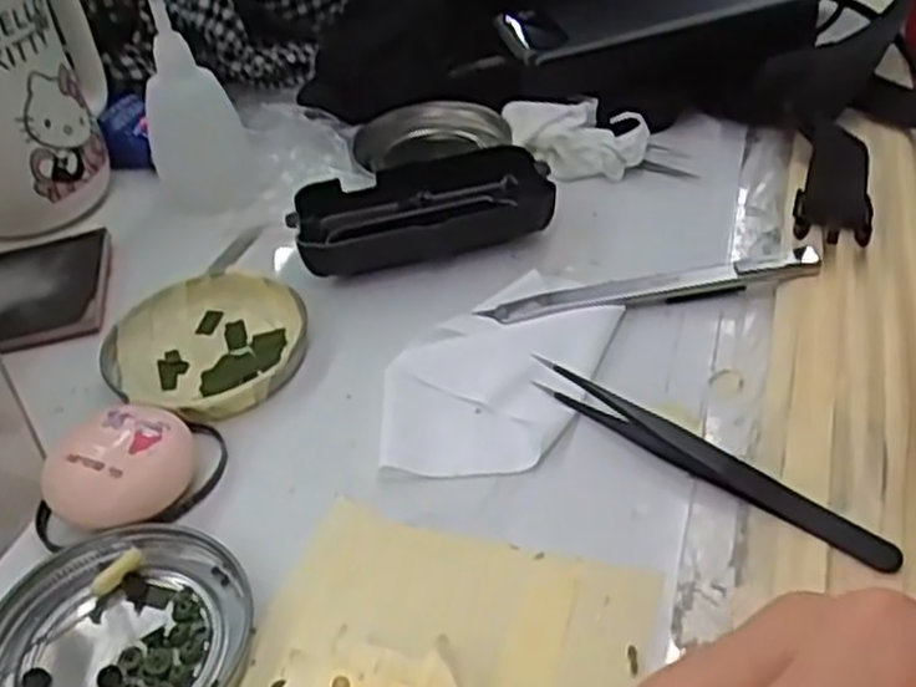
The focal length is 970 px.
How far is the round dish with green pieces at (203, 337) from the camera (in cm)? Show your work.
Edge pixels: (100, 346), (307, 346)
Actual size across the view ~ 8.1 cm
Size in the image = 307 - 100 = 207 px
Distance from the camera = focal length * actual size / size in the image = 970 * 8.1 / 207 = 38.0 cm
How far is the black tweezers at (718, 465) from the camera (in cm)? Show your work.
Edge pixels: (538, 359), (899, 549)
Actual size across the view ~ 13.2 cm
Size in the image = sqrt((899 - 538)**2 + (549 - 359)**2) = 408 px
Distance from the camera = focal length * actual size / size in the image = 970 * 13.2 / 408 = 31.4 cm
